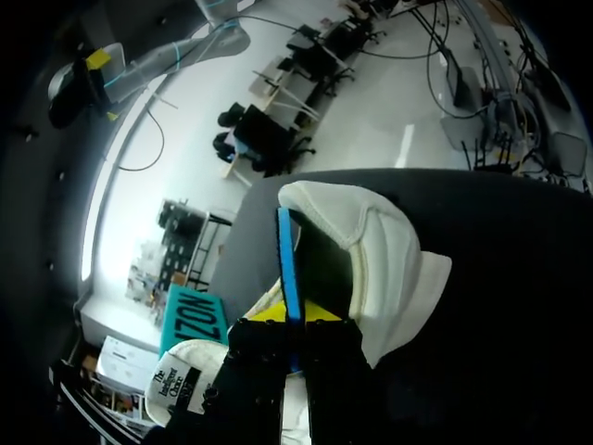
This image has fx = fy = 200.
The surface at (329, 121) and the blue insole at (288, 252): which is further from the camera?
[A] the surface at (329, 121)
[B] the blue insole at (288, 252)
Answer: [A]
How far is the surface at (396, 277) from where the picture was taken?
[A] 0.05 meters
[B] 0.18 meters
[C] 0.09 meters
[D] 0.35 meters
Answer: [C]
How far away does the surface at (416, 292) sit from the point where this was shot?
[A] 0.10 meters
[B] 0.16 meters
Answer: [A]
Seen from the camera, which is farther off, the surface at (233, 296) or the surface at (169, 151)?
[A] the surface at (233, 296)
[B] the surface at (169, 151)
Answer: [B]
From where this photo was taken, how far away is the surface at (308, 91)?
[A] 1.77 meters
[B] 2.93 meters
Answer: [B]
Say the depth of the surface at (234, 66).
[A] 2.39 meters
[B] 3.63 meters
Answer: [A]
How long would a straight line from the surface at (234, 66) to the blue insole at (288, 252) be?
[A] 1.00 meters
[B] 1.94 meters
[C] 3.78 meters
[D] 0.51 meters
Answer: [C]
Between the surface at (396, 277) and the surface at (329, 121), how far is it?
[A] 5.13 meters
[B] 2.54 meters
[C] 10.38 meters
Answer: [B]
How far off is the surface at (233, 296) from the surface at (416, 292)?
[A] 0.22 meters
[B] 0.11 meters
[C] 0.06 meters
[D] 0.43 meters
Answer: [D]
